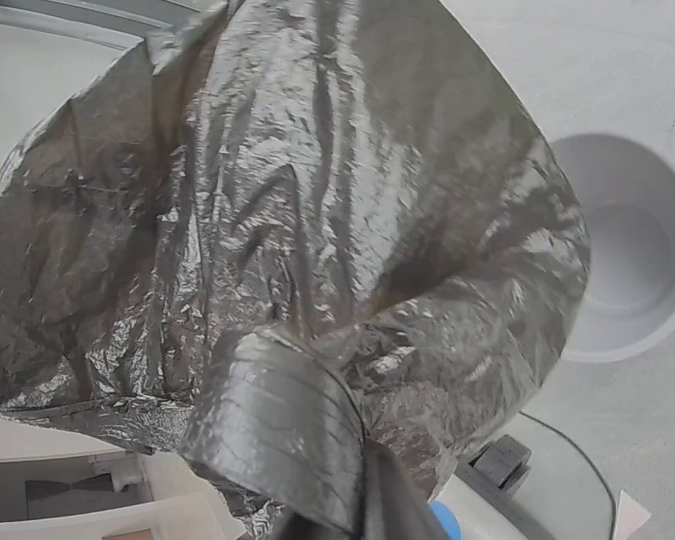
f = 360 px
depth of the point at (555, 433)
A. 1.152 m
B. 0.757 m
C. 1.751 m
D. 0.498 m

D.

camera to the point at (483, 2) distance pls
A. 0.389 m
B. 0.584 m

B.

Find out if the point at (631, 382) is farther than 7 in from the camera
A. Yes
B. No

A.

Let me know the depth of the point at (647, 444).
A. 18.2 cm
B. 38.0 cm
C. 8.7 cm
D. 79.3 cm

B.

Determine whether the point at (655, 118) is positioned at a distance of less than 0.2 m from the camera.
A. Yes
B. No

B.

